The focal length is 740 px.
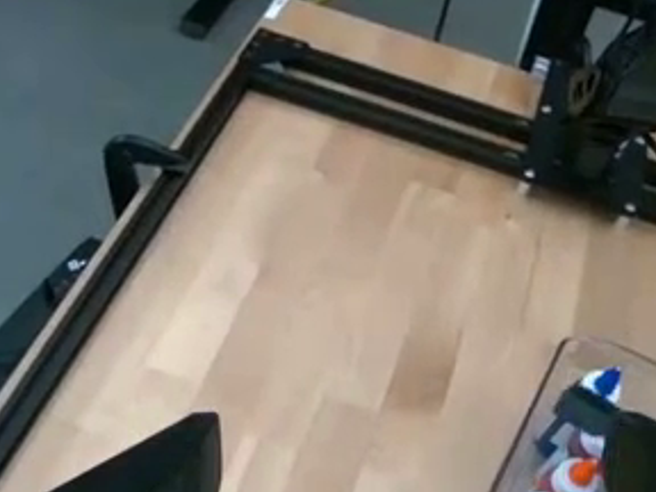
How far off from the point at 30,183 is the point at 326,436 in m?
1.451

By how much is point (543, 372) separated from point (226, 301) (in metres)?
0.281

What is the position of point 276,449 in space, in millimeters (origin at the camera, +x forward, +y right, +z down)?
(557, -39, 157)

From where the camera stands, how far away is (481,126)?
2.624ft

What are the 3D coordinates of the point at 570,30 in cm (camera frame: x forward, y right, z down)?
(98.1, 31.8, -28.0)

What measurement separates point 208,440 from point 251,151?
0.665 meters

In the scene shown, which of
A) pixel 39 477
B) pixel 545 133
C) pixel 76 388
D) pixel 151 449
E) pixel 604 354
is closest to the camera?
pixel 151 449

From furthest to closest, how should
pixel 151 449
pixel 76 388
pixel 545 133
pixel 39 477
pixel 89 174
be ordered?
1. pixel 89 174
2. pixel 545 133
3. pixel 76 388
4. pixel 39 477
5. pixel 151 449

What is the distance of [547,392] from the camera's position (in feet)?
2.012

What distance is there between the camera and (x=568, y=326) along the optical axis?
0.662m

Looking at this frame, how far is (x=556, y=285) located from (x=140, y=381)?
387mm

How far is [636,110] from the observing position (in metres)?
0.653

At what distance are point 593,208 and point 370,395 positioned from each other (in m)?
0.334

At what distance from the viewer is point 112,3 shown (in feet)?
7.454

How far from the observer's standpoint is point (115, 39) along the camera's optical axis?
7.117 ft

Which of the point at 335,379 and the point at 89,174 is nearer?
the point at 335,379

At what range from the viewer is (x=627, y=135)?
2.355ft

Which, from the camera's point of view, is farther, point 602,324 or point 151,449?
point 602,324

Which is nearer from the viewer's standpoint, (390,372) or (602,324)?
(390,372)

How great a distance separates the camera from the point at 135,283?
63.6cm

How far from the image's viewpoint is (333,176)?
74.5 cm

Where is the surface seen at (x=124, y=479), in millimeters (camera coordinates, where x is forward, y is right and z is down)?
(82, -23, 26)

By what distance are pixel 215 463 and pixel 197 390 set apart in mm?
495
